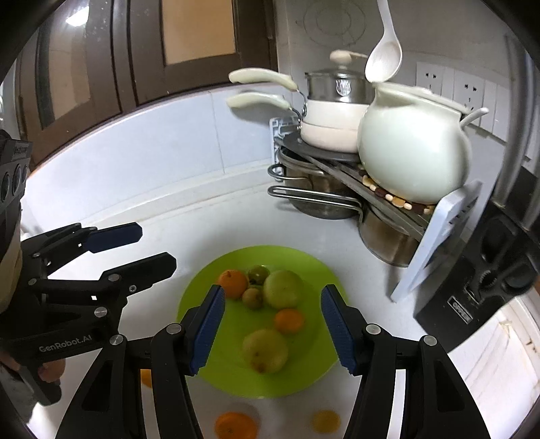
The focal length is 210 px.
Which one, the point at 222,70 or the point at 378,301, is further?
the point at 222,70

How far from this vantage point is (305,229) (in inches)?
15.04

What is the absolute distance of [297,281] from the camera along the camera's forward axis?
0.240m

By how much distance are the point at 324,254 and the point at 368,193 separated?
0.438 feet

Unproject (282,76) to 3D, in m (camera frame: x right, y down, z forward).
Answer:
(0.017, -0.276, 0.296)

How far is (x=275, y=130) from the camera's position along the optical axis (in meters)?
0.425

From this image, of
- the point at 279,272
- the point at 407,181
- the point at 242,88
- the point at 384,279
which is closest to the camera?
the point at 407,181

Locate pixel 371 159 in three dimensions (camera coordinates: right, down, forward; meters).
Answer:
(0.115, -0.084, 0.213)

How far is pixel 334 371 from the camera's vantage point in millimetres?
190

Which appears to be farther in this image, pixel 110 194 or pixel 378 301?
pixel 110 194

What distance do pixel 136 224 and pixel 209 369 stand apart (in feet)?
0.555

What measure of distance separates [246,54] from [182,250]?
0.476 metres

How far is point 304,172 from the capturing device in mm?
339

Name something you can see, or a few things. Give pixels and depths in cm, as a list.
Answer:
- green apple [283, 293]: 23.4 cm
- small brownish fruit [252, 297]: 24.8 cm
- small dark green fruit [258, 272]: 27.8 cm
- yellow-green apple [265, 350]: 17.3 cm
- lime-green plate [215, 375]: 18.1 cm

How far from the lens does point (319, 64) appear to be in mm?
345

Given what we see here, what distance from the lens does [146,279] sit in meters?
0.109

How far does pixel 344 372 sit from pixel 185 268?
0.281 m

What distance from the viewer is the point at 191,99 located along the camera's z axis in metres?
0.345
